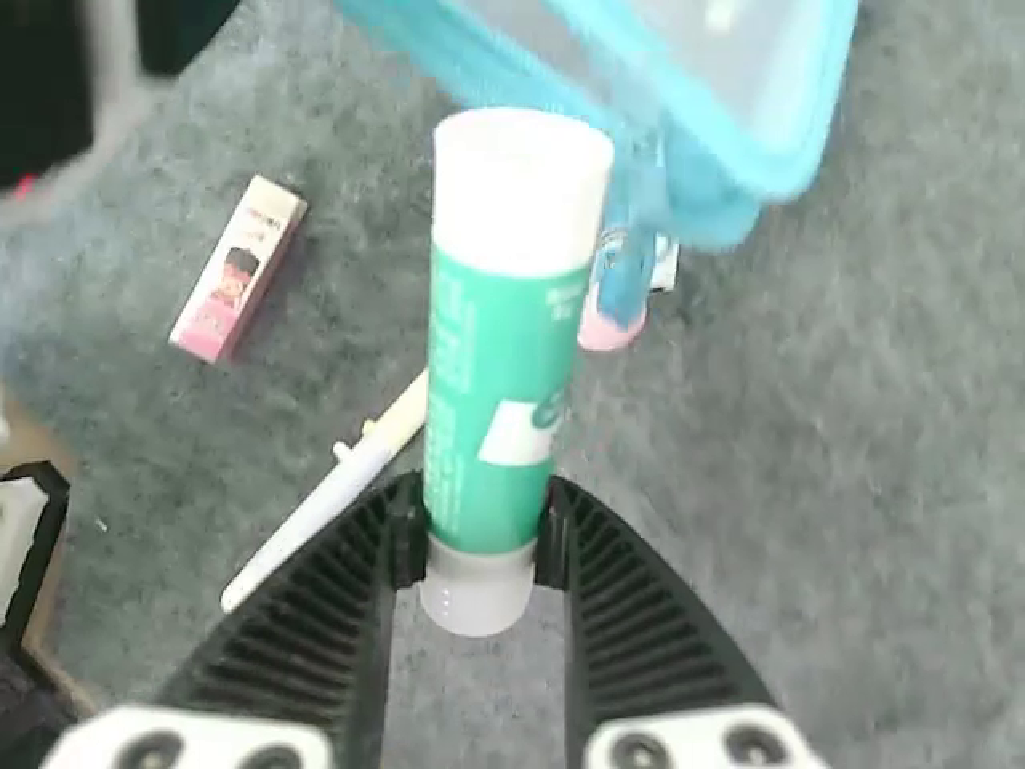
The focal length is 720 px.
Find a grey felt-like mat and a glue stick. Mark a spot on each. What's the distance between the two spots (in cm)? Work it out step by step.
Grey felt-like mat: pixel (833, 481), depth: about 25.8 cm
Glue stick: pixel (503, 370), depth: about 9.8 cm
Gap across the image: about 11.8 cm
Depth gap = 25.8 - 9.8 = 16.0 cm
Distance = sqrt(gap across the image^2 + depth gap^2) = sqrt(11.8^2 + 16.0^2) = 19.9 cm
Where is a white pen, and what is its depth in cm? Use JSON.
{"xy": [327, 489], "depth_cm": 23.9}
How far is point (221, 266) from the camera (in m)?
0.224
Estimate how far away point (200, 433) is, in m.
0.243
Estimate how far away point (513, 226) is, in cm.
8.5
